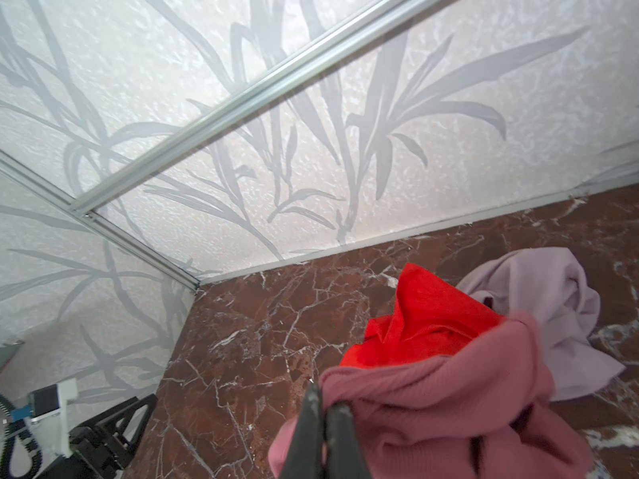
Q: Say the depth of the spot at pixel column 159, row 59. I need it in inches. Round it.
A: It's 17 inches away.
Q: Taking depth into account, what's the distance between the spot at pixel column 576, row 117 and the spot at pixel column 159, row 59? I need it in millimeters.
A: Just about 649 millimeters.
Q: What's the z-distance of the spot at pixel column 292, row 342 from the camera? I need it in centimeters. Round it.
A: The depth is 60 centimeters.
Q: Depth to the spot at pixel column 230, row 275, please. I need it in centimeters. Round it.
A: Maybe 87 centimeters.
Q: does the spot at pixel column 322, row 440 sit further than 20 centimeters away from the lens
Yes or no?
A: no
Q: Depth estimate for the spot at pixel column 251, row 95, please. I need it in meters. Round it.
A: I'd estimate 0.41 meters.
